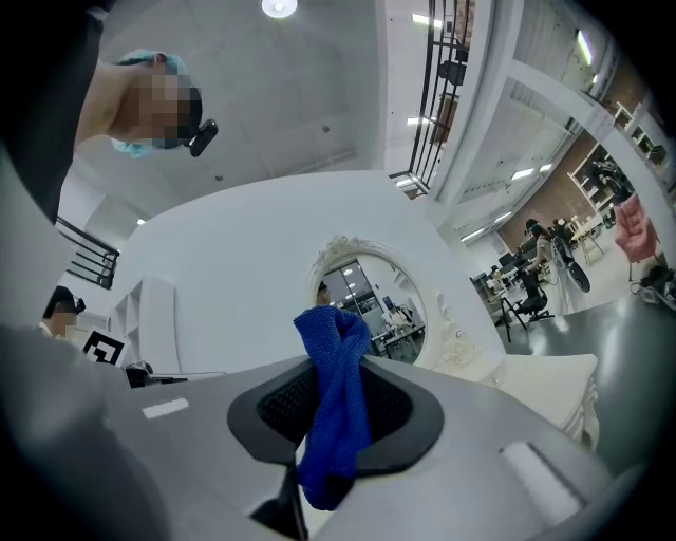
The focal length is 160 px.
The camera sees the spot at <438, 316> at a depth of 57.5 cm.
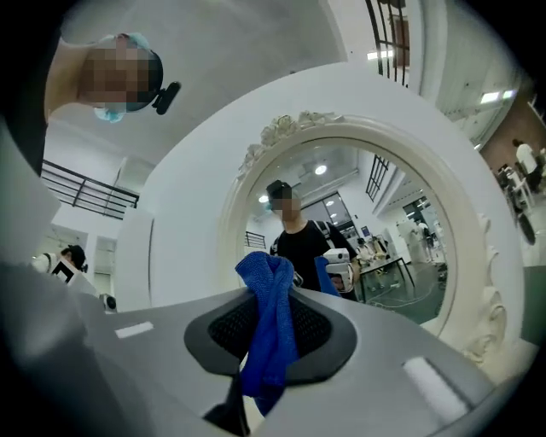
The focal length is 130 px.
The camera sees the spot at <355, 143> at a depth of 24.6 cm.
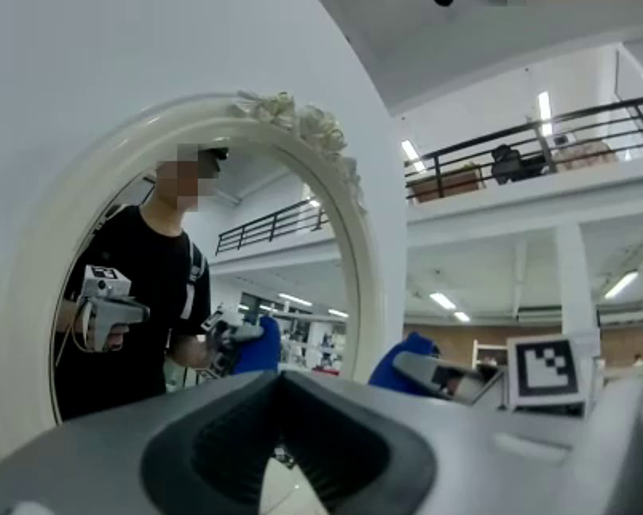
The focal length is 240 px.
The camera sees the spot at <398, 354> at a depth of 28.0 cm.
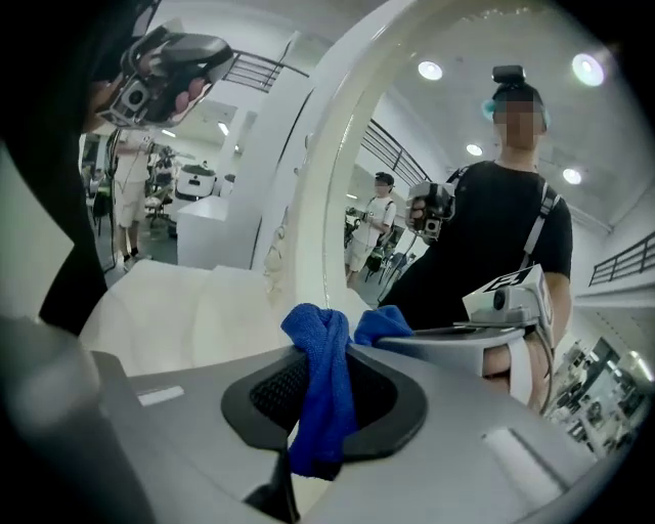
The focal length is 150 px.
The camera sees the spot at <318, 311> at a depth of 10.4 cm.
